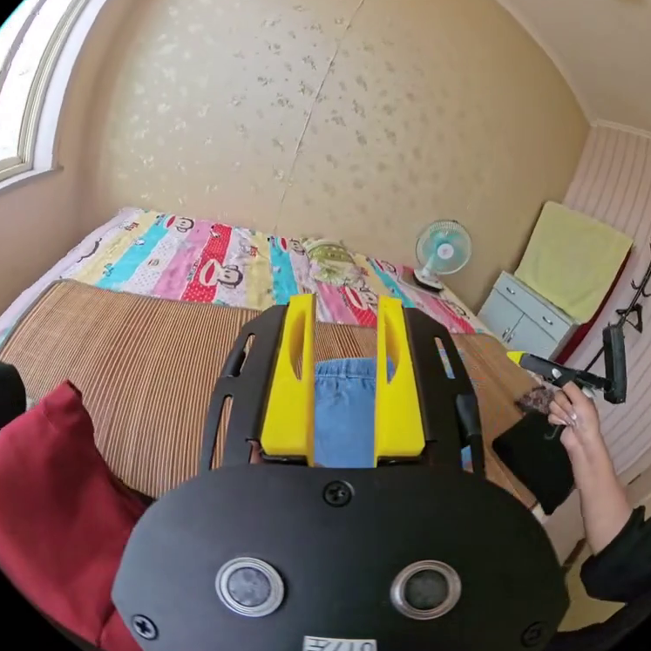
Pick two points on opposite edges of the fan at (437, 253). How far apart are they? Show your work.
Real size ≈ 35.8 cm
Edges: (420, 237), (457, 271)
Size in the image = sqrt((457 - 420)^2 + (271 - 237)^2) = 50 px
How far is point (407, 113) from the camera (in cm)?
135.5
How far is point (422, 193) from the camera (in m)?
1.696
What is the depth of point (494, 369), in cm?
113.0
